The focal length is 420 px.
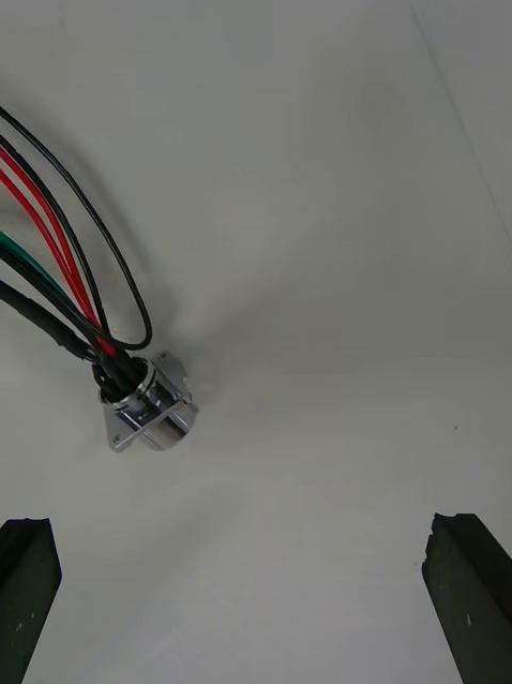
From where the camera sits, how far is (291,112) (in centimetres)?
14.0

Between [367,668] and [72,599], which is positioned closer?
[72,599]

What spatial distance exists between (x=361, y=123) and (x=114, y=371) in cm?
11.8

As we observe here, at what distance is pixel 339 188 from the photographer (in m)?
0.150

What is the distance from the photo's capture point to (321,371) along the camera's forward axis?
0.171 m

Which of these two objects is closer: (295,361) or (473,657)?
(473,657)

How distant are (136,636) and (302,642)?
0.085 m

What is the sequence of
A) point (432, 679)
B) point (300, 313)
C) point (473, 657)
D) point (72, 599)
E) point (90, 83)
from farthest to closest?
point (432, 679), point (72, 599), point (300, 313), point (90, 83), point (473, 657)

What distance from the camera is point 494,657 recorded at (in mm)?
77

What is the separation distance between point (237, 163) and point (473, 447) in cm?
16.1

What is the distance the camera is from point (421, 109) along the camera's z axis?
0.145m

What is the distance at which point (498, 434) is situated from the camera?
19.3 centimetres

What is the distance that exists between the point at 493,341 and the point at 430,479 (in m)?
0.070

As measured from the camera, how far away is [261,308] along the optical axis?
6.29 inches

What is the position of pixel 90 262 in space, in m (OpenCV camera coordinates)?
(-0.058, -0.028, 0.146)

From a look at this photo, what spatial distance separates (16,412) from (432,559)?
0.149 meters

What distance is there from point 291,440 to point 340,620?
112 millimetres

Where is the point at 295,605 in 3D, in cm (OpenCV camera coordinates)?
(1.9, 13.1, 20.8)

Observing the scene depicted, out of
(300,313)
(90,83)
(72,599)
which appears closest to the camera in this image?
(90,83)

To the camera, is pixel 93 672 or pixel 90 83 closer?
pixel 90 83

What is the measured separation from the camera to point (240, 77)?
0.443ft

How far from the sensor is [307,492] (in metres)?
0.189

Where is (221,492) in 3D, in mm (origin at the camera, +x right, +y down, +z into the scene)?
(-15, 65, 182)
